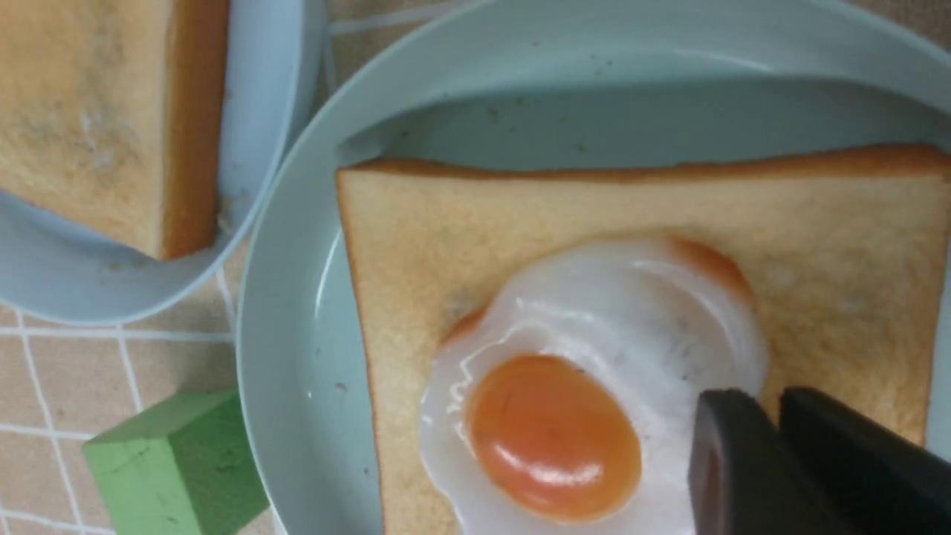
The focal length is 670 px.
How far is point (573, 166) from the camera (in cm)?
14.6
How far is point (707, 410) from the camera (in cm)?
10.3
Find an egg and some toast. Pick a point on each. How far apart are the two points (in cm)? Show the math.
Egg: pixel (565, 417), depth ~ 13.1 cm
Toast: pixel (461, 222), depth ~ 14.2 cm
Gap across the image ~ 4.4 cm
Depth gap = 14.2 - 13.1 = 1.1 cm
Total distance = sqrt(gap across the image**2 + depth gap**2) = sqrt(4.4**2 + 1.1**2) = 4.5 cm
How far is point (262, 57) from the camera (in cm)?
16.9
